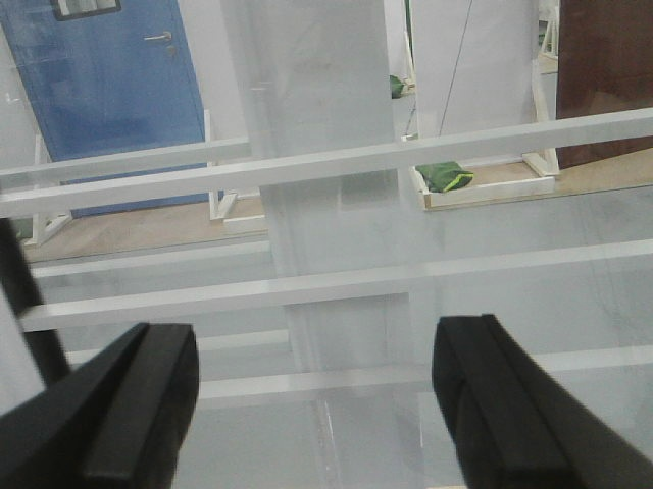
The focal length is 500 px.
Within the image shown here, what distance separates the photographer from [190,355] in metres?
0.112

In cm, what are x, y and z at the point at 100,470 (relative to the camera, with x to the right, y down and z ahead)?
(-3.2, 3.7, 7.6)

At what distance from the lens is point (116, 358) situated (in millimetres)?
99

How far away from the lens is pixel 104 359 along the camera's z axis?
3.94 inches

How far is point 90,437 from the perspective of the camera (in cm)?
8.2

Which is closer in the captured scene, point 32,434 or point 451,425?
point 32,434

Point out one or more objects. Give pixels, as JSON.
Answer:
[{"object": "blue door", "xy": [103, 92]}]

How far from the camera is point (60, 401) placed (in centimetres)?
8.4

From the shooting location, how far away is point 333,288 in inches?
12.43

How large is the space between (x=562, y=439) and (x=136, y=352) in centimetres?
7.9

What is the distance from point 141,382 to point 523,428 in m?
0.068

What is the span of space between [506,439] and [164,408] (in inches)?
2.32

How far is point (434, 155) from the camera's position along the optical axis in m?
0.286

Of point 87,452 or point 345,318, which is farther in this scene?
point 345,318

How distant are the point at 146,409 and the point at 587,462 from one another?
0.071 m

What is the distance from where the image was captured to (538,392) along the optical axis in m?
0.089

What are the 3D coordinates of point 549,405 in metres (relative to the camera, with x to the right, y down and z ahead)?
(0.040, 0.031, 0.085)

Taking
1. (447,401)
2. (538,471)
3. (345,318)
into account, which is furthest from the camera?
(345,318)
